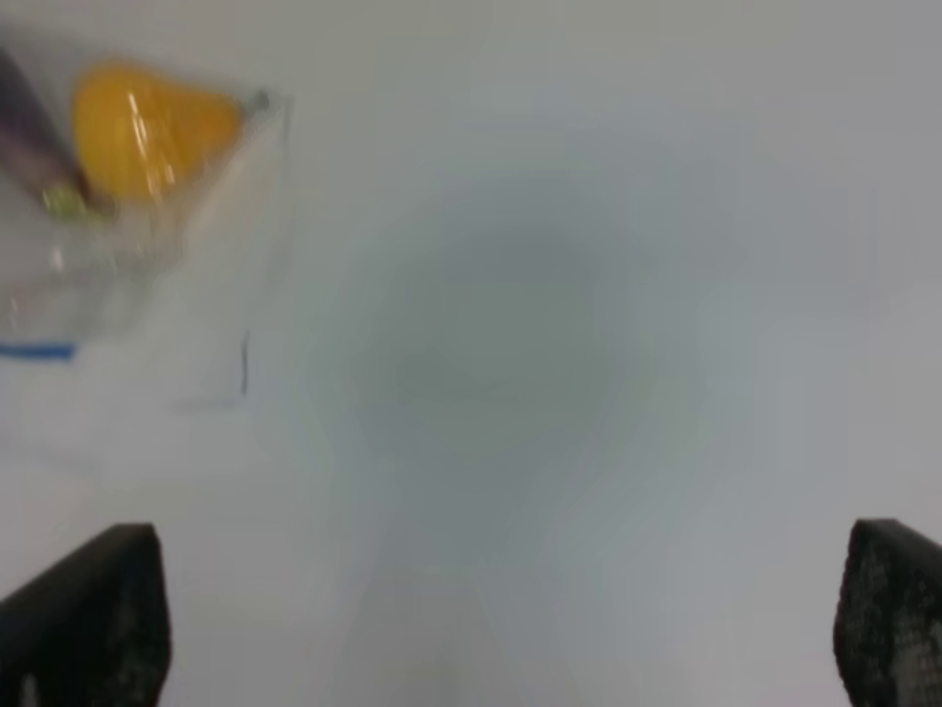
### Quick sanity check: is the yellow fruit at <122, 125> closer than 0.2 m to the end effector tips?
No

